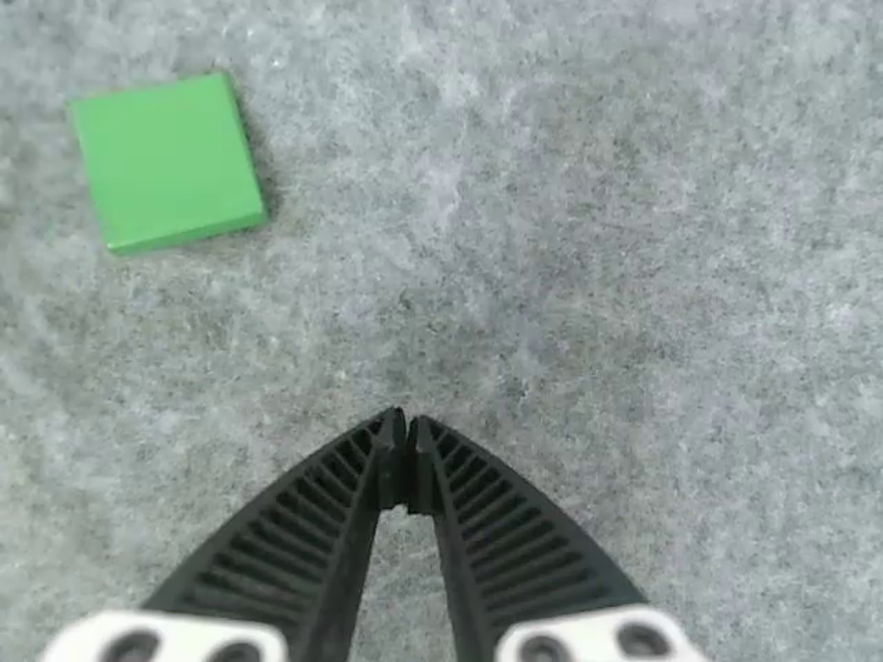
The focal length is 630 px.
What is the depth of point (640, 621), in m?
0.076
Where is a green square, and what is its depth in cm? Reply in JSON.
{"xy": [166, 160], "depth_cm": 14.2}
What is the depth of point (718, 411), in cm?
15.7
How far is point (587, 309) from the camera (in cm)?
15.6
